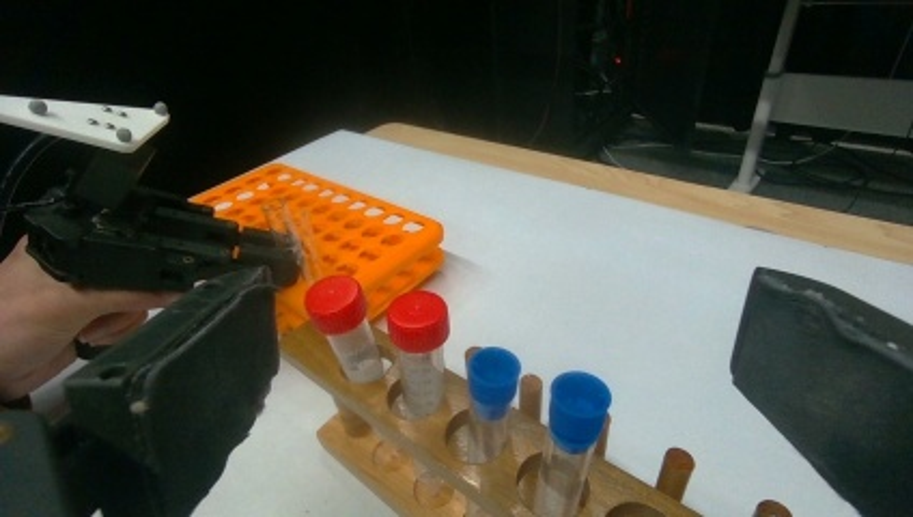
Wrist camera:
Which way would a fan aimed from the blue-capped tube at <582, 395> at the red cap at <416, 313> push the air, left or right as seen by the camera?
left
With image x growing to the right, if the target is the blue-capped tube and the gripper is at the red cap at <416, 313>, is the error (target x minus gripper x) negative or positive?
positive
